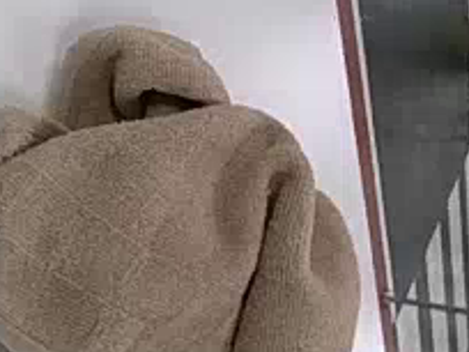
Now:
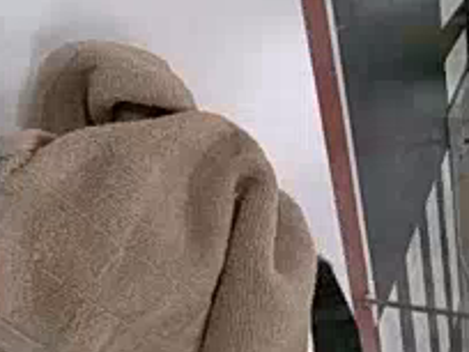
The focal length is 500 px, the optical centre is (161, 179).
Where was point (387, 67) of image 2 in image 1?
[411, 61]
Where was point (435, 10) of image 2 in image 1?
[463, 2]
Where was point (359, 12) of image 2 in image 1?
[385, 3]
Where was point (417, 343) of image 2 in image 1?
[435, 342]
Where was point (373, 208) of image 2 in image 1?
[394, 204]
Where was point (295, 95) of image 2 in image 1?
[327, 90]
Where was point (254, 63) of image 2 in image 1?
[287, 56]
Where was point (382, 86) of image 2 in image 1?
[406, 80]
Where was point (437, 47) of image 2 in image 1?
[464, 40]
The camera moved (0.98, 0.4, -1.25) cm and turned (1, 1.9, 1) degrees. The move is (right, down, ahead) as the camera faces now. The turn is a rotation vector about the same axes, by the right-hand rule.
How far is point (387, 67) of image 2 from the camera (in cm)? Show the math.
In image 1: (411, 61)
Lens distortion: small
With the camera's turn undone = (411, 61) rotated by (-1, -1.9, -1) degrees = (388, 68)
Shift in x = 388 - 387 = 1 px, too small to triangulate
Estimated depth ~ 390.3 cm
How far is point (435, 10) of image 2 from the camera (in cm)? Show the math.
In image 1: (463, 2)
Lens distortion: small
With the camera's turn undone = (463, 2) rotated by (-1, -1.9, -1) degrees = (436, 10)
Shift in x = 436 - 435 = 1 px, too small to triangulate
Estimated depth ~ 548.4 cm
